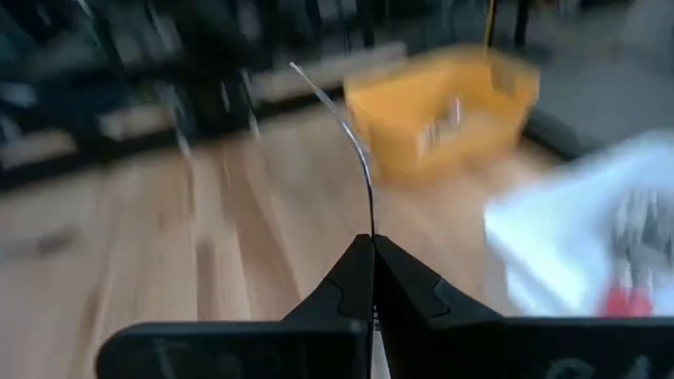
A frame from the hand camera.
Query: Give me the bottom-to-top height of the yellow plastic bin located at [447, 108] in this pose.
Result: About 7.6 cm
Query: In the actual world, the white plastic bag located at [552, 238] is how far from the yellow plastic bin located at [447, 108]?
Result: About 26.4 cm
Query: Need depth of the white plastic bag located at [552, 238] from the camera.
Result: About 29.0 cm
